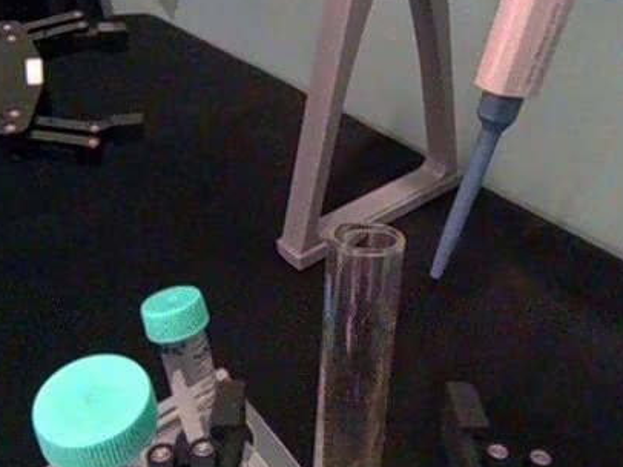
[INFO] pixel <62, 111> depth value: 23.6 inches
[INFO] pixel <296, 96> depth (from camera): 24.1 inches
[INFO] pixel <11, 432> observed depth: 12.2 inches
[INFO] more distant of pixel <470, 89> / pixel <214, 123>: Pixel <214, 123>
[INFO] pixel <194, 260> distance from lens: 16.4 inches
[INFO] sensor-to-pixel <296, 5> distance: 22.9 inches
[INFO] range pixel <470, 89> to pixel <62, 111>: 15.6 inches
